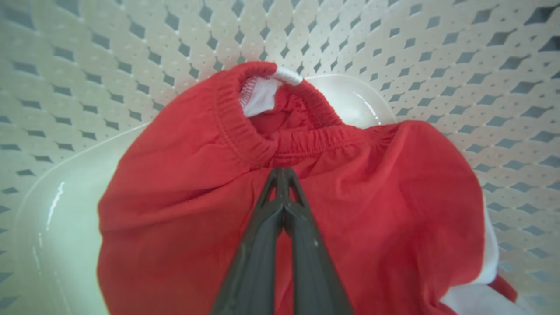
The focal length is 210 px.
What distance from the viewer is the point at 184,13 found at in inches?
3.30

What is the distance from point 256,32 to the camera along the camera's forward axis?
0.11 metres

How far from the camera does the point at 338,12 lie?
4.22 inches

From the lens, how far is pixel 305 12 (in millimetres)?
103

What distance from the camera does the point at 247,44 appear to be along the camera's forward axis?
0.11m

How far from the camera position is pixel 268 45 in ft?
0.39

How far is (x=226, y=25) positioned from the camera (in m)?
0.10

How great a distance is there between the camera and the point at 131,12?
0.245 feet

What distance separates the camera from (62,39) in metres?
0.07
